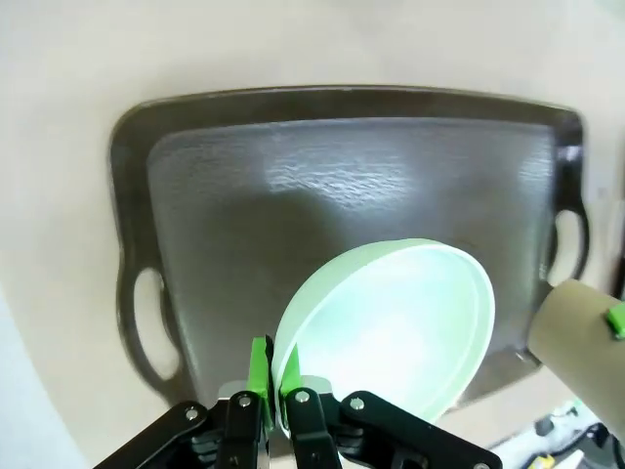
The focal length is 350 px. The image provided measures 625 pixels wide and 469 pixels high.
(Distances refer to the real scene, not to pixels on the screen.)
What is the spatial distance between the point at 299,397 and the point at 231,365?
172mm

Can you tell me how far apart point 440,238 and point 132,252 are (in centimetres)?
22.5

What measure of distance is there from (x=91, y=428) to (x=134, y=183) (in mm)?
235

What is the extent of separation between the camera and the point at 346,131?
22.6 centimetres

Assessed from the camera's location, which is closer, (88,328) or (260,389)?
(260,389)

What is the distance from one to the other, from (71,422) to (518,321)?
45.7 cm

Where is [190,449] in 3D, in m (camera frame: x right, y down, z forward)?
(-0.034, 0.062, 0.089)

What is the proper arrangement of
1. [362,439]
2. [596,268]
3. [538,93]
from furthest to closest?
[596,268], [538,93], [362,439]

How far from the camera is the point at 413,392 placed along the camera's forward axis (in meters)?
0.176

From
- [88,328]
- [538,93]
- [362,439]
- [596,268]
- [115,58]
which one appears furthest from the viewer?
[596,268]

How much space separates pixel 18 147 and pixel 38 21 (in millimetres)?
91

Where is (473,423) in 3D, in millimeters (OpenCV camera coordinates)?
(210, 227, 369)

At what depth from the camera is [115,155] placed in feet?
0.591

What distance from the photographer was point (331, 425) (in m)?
0.098

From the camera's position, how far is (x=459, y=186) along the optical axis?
0.851 ft

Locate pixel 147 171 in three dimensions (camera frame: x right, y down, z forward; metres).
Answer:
(-0.099, -0.045, 0.206)

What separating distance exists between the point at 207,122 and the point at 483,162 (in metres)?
0.213

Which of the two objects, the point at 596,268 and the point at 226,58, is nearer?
the point at 226,58

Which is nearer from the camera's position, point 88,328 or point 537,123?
point 88,328

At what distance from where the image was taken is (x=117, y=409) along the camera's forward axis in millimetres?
255

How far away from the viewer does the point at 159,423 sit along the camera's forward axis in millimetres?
88

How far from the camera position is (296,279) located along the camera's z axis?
0.823 feet

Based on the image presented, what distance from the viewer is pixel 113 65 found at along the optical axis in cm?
18.4
